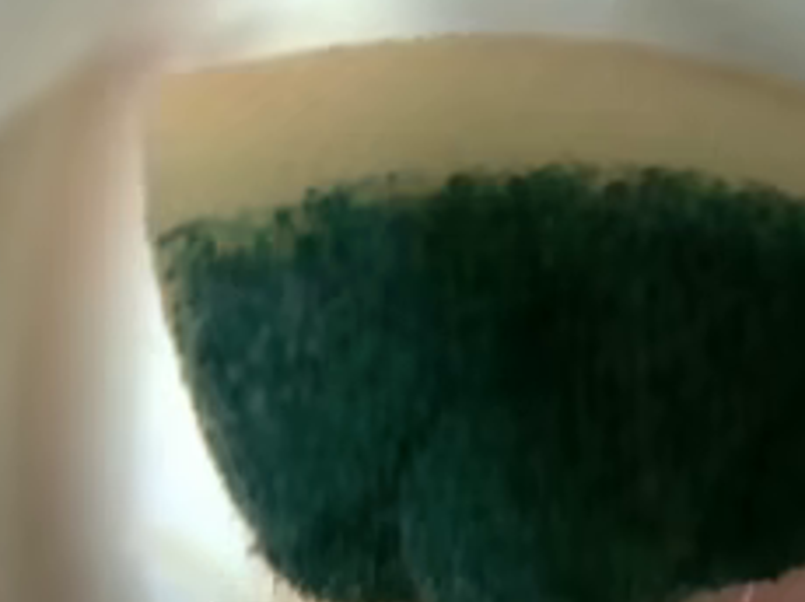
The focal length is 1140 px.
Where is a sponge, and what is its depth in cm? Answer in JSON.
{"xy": [596, 309], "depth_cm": 7.5}
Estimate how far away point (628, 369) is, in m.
0.076
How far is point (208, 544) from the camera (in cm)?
9.3
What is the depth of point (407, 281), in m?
0.073
